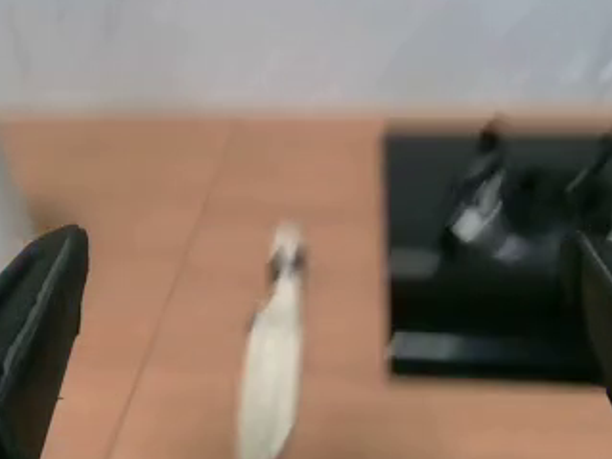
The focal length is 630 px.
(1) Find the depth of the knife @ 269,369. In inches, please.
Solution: It's about 18.7 in away.
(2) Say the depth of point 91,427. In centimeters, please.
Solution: About 44.6 cm.
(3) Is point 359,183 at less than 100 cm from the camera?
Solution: Yep.
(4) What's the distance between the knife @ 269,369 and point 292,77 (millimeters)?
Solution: My estimate is 508 mm.
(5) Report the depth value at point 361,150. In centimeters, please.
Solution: 77.5 cm or so.
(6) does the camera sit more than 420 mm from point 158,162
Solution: Yep.
